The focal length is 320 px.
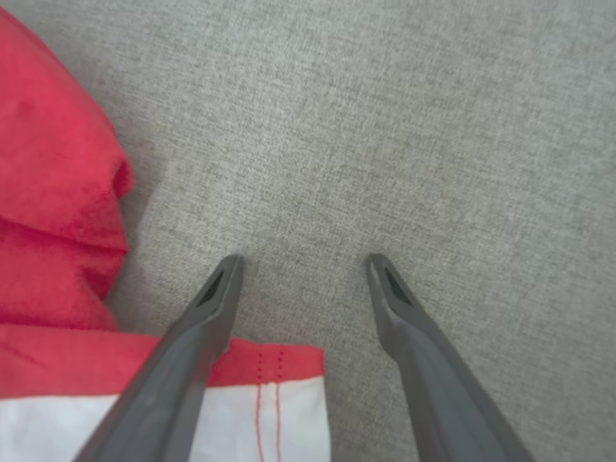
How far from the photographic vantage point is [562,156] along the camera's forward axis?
0.287 ft

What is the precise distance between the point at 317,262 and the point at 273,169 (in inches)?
1.28

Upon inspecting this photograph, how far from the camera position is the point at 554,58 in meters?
0.088

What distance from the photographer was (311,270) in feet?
0.322

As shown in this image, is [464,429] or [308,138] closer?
[464,429]

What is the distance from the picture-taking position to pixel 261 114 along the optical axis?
0.330 feet

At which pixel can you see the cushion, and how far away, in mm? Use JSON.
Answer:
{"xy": [482, 128], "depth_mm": 91}

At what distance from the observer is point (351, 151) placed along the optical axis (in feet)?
0.315

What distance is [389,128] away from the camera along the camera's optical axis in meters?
0.094

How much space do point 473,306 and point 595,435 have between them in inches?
2.09

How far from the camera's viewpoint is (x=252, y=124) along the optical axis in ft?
0.331

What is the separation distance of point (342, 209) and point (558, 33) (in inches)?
3.27

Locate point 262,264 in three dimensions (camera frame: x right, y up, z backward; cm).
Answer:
(-1.4, -1.1, -10.0)

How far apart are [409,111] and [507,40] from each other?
0.036m

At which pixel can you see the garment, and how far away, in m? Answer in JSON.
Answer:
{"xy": [0, 161], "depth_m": 0.079}

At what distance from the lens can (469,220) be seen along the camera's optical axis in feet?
0.298

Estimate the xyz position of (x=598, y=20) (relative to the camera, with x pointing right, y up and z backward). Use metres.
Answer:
(0.087, 0.063, -0.087)

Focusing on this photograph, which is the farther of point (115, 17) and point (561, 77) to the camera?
point (115, 17)
